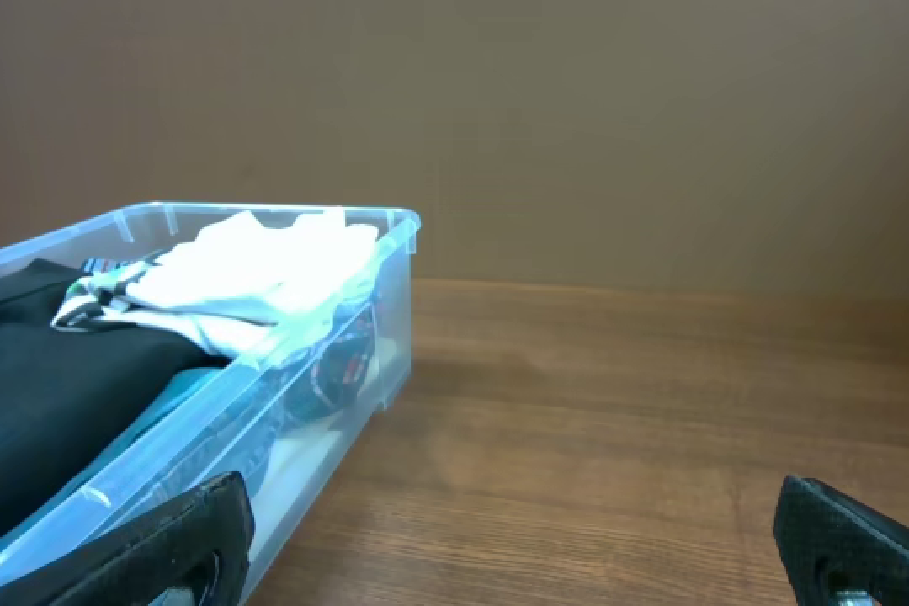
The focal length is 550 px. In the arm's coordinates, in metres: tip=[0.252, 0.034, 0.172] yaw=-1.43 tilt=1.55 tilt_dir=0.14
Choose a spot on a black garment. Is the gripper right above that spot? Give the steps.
Black garment: at (78, 379)
Going straight down, the gripper lands: below the picture
Offset right in the picture ≈ -0.220 m
Offset up in the picture ≈ 0.146 m
Picture right, in the arm's axes = (cos(yaw), sin(yaw)) = (cos(-1.43), sin(-1.43)) = (0.140, -0.990)
Picture up, in the arm's axes = (-sin(yaw), cos(yaw)) = (0.990, 0.140)
Move = offset right × picture right + offset up × picture up = -0.220 × (0.140, -0.990) + 0.146 × (0.990, 0.140) = (0.114, 0.238) m
Target = tip + move = (0.252, 0.034) + (0.114, 0.238) = (0.366, 0.272) m
Length of the move = √(0.114² + 0.238²) = 0.264 m
Lined up (within 0.02 m)? 0.264 ≥ 0.02, so no
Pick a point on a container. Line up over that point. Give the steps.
Container: at (268, 426)
Going straight down, the gripper lands: below the picture
Offset right in the picture ≈ -0.138 m
Offset up in the picture ≈ 0.157 m
Picture right, in the arm's axes = (cos(yaw), sin(yaw)) = (cos(-1.43), sin(-1.43)) = (0.140, -0.990)
Picture up, in the arm's axes = (-sin(yaw), cos(yaw)) = (0.990, 0.140)
Move = offset right × picture right + offset up × picture up = -0.138 × (0.140, -0.990) + 0.157 × (0.990, 0.140) = (0.136, 0.159) m
Target = tip + move = (0.252, 0.034) + (0.136, 0.159) = (0.388, 0.193) m
Length of the move = √(0.136² + 0.159²) = 0.209 m
Lined up before moving (within 0.02 m)? 0.209 ≥ 0.02, so no
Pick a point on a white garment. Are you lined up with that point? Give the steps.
White garment: at (253, 276)
Going straight down, the gripper lands: below the picture
Offset right in the picture ≈ -0.163 m
Offset up in the picture ≈ 0.221 m
Picture right, in the arm's axes = (cos(yaw), sin(yaw)) = (cos(-1.43), sin(-1.43)) = (0.140, -0.990)
Picture up, in the arm's axes = (-sin(yaw), cos(yaw)) = (0.990, 0.140)
Move = offset right × picture right + offset up × picture up = -0.163 × (0.140, -0.990) + 0.221 × (0.990, 0.140) = (0.196, 0.192) m
Target = tip + move = (0.252, 0.034) + (0.196, 0.192) = (0.448, 0.226) m
Length of the move = √(0.196² + 0.192²) = 0.274 m
Lined up (within 0.02 m)? 0.274 ≥ 0.02, so no
